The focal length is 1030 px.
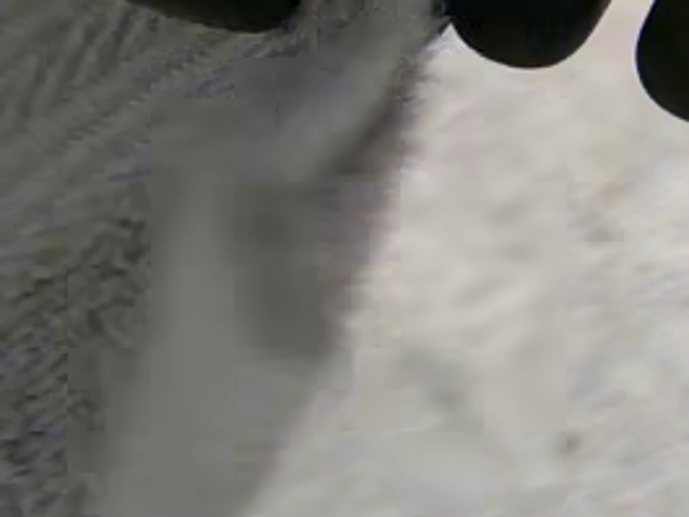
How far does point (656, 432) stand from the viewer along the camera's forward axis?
1.729ft

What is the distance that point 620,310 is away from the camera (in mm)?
537

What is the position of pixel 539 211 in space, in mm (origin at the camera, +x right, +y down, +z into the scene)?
(104, -25, 541)

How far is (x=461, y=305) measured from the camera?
526 millimetres

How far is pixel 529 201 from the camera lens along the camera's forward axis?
1.778 ft

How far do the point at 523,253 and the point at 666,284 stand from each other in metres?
0.080

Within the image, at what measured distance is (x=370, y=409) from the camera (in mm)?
510

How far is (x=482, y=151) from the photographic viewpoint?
21.38 inches

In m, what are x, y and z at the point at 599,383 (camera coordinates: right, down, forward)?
(0.130, 0.063, 0.528)

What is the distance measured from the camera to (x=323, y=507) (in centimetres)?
49.7

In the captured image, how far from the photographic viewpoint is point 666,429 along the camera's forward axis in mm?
528

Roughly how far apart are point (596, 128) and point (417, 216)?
0.377 ft

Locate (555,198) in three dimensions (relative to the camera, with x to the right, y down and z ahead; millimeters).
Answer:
(113, -32, 544)

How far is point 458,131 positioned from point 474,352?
4.59 inches

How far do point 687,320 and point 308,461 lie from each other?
0.211m

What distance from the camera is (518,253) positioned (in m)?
0.535
